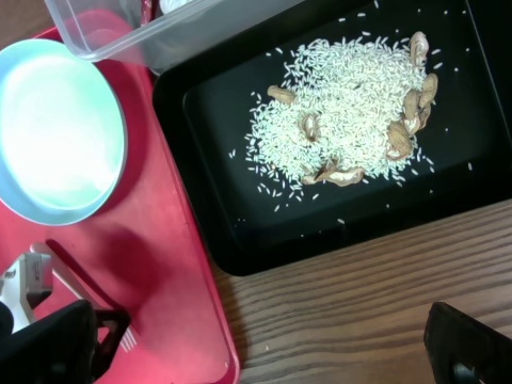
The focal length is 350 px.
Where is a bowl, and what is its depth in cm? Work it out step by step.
Pixel: (46, 116)
Edges: (5, 48), (89, 216)
Apparent size = √((89 − 5)² + (216 − 48)²) = 188 px
True size ≈ 18.3 cm
Distance = focal length × true size ÷ apparent size = 350 × 18.3 ÷ 188 = 34.1 cm
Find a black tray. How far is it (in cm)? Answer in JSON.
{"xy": [499, 138], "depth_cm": 26.9}
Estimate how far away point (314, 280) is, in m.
0.327
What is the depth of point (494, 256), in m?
0.286
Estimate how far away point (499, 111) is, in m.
0.265
